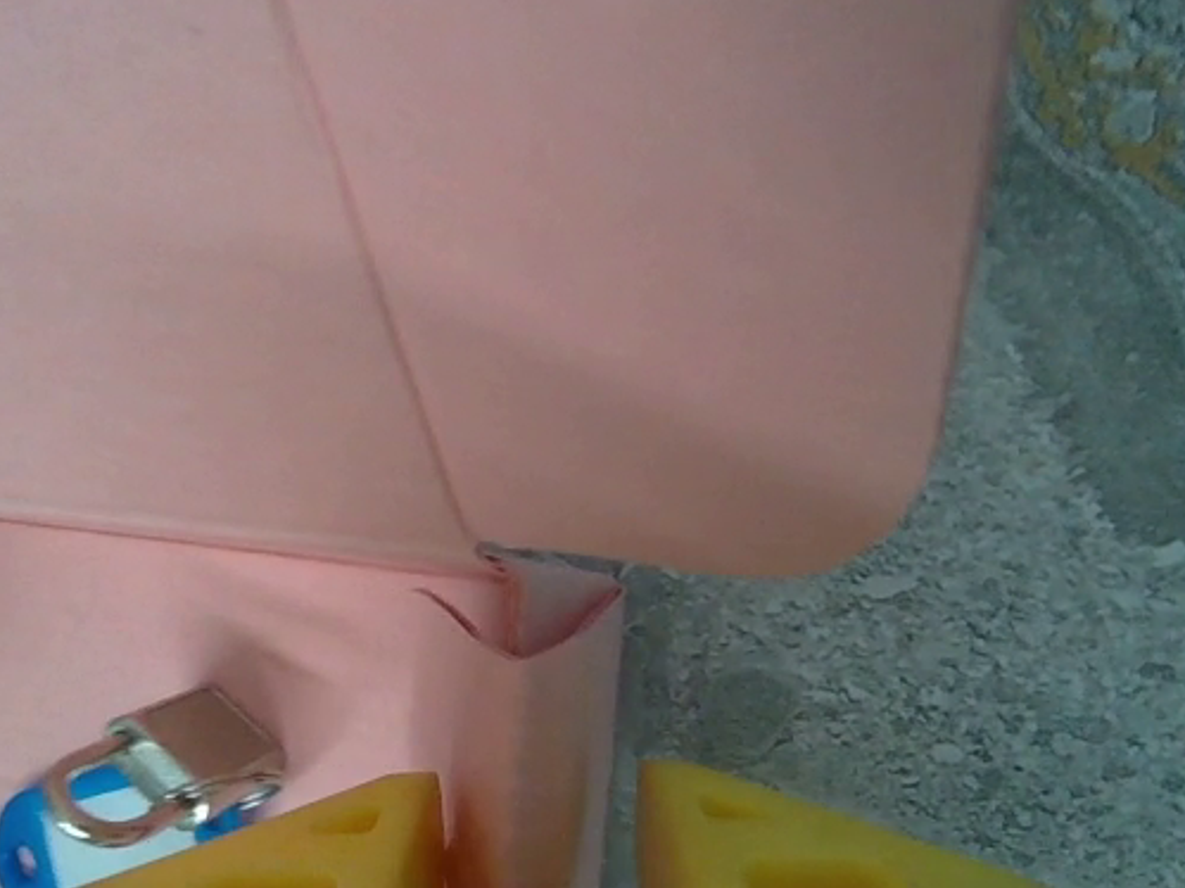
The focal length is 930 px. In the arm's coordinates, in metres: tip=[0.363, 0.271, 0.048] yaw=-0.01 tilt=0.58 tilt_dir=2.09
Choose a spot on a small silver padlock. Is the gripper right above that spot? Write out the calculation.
Small silver padlock: at (186, 751)
Spot straight below the gripper: (540, 812)
Offset right in the picture ≈ -0.055 m
Offset up in the picture ≈ -0.002 m
Picture right, in the arm's axes = (cos(yaw), sin(yaw)) = (cos(-0.01), sin(-0.01)) = (1.000, -0.010)
Picture up, in the arm's axes = (-sin(yaw), cos(yaw)) = (0.010, 1.000)
Move = offset right × picture right + offset up × picture up = -0.055 × (1.000, -0.010) + (-0.002) × (0.010, 1.000) = (-0.055, -0.001) m
Goal = tip + move = (0.363, 0.271) + (-0.055, -0.001) = (0.308, 0.270) m
Distance to move = √((-0.055)² + (-0.001)²) = 0.055 m
Lined up (within 0.02 m)? 0.055 ≥ 0.02, so no
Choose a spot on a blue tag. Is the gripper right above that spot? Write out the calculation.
Blue tag: at (39, 863)
Spot straight below the gripper: (540, 812)
Offset right in the picture ≈ -0.091 m
Offset up in the picture ≈ -0.023 m
Picture right, in the arm's axes = (cos(yaw), sin(yaw)) = (cos(-0.01), sin(-0.01)) = (1.000, -0.010)
Picture up, in the arm's axes = (-sin(yaw), cos(yaw)) = (0.010, 1.000)
Move = offset right × picture right + offset up × picture up = -0.091 × (1.000, -0.010) + (-0.023) × (0.010, 1.000) = (-0.091, -0.022) m
Goal = tip + move = (0.363, 0.271) + (-0.091, -0.022) = (0.272, 0.249) m
Distance to move = √((-0.091)² + (-0.022)²) = 0.094 m
Lined up (within 0.02 m)? 0.094 ≥ 0.02, so no
